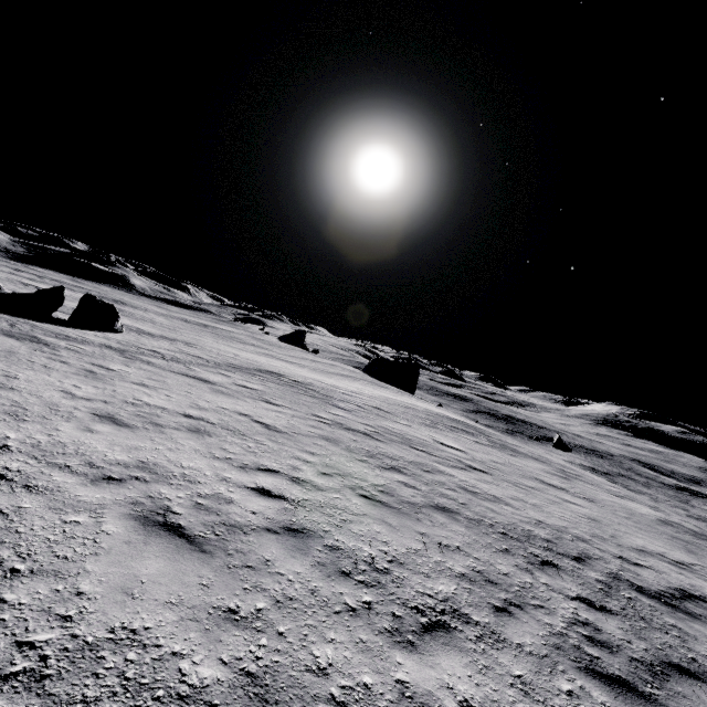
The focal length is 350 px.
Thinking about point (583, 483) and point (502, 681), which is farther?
point (583, 483)

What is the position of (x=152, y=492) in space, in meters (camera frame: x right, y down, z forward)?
(-2.90, 2.01, 5.11)

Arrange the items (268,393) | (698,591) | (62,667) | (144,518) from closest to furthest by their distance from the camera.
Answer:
(62,667) < (144,518) < (698,591) < (268,393)

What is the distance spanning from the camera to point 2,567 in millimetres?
3186

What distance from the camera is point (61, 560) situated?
345 centimetres

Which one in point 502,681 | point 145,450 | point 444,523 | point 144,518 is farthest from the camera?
point 444,523

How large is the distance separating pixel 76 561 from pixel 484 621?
477cm

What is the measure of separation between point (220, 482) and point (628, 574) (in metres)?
8.93

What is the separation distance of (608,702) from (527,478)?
12.4m

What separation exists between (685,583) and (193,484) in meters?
11.5

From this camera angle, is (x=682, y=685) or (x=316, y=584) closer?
(x=316, y=584)

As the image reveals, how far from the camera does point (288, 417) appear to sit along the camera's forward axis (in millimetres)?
12242

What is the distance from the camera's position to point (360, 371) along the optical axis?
73062 mm

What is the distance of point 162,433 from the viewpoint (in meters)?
7.44

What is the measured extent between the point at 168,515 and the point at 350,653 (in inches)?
111

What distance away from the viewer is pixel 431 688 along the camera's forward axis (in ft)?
10.9

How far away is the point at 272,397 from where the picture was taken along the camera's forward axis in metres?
15.1

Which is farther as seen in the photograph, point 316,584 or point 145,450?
point 145,450

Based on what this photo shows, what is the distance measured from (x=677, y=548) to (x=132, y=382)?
18.6 metres

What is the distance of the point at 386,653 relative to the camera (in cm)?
357

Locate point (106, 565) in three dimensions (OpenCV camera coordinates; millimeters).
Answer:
(-2488, 2132, 3562)

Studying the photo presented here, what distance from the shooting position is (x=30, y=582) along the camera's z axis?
3.12 m

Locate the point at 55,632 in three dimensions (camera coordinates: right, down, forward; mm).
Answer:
(-2341, 2193, 2779)
